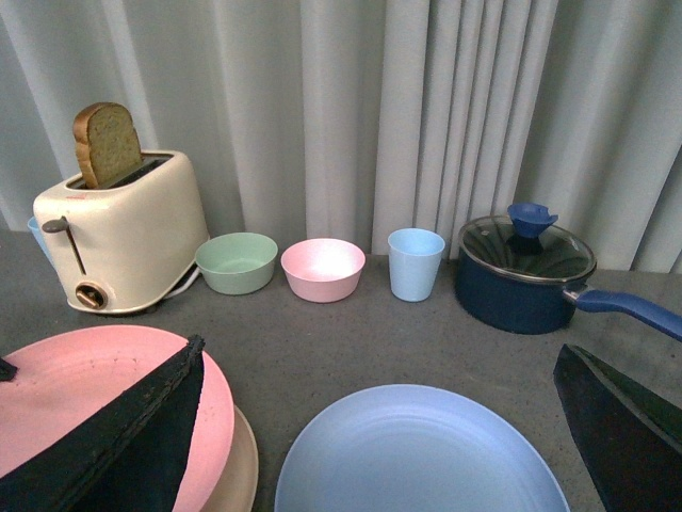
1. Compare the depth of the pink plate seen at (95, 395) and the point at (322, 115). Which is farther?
point at (322, 115)
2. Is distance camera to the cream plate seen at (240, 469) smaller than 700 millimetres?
Yep
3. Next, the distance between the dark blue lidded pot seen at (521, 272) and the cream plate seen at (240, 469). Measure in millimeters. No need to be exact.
364
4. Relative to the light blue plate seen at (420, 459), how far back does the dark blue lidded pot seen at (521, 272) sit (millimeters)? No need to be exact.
117
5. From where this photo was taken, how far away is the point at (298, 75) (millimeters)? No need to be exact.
588
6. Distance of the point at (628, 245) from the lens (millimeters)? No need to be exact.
646
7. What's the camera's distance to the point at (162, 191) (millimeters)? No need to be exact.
559
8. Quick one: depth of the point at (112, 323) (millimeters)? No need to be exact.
541
